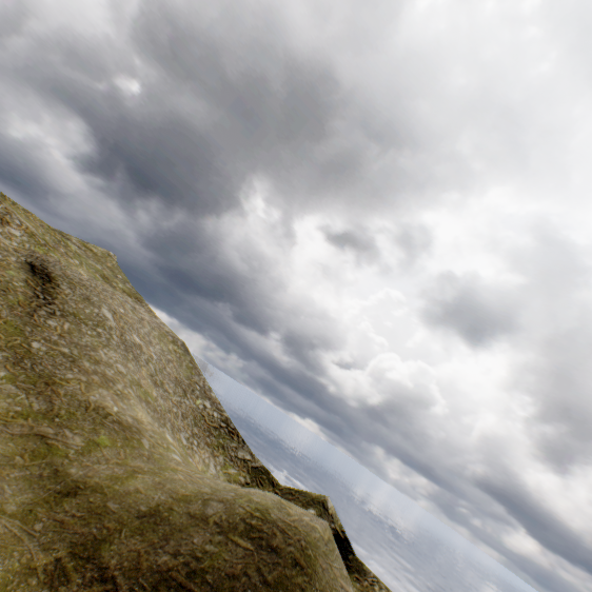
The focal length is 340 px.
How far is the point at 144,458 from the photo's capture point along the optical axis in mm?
20273

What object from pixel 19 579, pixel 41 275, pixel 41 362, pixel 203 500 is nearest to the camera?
pixel 19 579

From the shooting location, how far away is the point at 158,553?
13.9 m

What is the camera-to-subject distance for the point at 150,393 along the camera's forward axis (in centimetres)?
3319

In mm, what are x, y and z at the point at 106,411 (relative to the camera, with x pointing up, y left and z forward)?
(-7482, 12360, 22232)

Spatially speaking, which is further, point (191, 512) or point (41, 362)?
point (41, 362)

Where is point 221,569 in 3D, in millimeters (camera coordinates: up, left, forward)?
(-10899, 2993, 13959)

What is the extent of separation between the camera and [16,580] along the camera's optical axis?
11261 millimetres

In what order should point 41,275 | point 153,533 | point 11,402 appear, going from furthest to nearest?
point 41,275, point 11,402, point 153,533

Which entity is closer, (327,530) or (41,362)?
(327,530)

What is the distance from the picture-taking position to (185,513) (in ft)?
52.9

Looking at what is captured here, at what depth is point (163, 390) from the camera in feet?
124

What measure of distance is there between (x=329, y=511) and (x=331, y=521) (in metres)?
0.97

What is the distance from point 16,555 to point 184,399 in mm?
29673

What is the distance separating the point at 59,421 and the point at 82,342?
10.4 metres

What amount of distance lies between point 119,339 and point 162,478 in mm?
19550

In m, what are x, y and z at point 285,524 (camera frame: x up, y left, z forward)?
(-11.34, 0.53, 17.34)

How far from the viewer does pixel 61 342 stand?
25670 millimetres

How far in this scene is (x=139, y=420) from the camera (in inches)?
966

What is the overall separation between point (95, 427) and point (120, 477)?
450 centimetres

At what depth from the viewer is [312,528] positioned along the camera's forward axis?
58.7 ft

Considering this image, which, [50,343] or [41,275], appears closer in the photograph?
[50,343]

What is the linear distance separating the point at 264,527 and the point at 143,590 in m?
5.61
